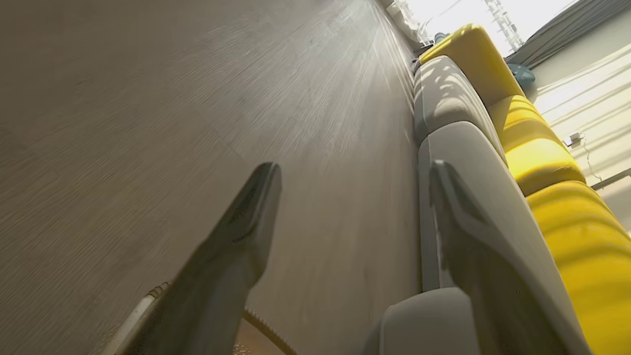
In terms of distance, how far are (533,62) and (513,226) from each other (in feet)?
9.77

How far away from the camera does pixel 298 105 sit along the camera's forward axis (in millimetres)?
1133

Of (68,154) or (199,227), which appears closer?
(68,154)

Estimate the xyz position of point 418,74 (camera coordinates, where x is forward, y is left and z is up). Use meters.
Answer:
(2.520, -0.727, 0.733)

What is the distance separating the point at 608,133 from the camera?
2.09m

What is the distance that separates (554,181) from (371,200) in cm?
118.1

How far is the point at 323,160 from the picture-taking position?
1090mm

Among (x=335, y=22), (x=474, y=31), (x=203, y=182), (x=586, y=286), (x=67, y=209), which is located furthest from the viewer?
(x=474, y=31)

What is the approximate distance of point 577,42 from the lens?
3.11 m

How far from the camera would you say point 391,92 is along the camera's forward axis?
2.05m

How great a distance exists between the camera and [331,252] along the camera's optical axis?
2.996ft

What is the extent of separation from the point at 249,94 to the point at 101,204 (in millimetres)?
488

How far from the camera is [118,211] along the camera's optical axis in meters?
0.58

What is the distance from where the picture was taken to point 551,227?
5.097 ft

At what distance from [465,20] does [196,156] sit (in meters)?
3.42

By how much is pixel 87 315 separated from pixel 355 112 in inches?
44.88

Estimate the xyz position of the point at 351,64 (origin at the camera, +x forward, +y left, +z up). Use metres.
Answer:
(1.733, -0.171, 0.540)

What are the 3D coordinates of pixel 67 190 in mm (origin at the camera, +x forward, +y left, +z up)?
(537, 326, -14)

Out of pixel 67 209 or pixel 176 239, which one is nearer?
pixel 67 209

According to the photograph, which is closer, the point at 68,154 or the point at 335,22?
the point at 68,154

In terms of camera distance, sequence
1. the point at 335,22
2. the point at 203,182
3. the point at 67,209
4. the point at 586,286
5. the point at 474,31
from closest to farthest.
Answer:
the point at 67,209
the point at 203,182
the point at 586,286
the point at 335,22
the point at 474,31

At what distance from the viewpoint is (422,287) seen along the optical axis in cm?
117.3

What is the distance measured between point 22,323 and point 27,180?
17.0 centimetres
